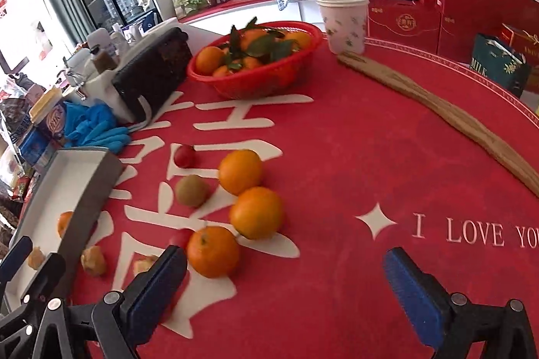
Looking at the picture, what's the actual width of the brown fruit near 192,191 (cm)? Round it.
3 cm or so.
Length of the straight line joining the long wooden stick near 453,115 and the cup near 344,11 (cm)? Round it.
18 cm or so.
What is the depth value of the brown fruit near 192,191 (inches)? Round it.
Roughly 7 in from the viewpoint.
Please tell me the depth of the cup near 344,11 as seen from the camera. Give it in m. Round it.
Looks like 0.23 m.
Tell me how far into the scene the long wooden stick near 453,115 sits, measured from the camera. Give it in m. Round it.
0.18 m, roughly.
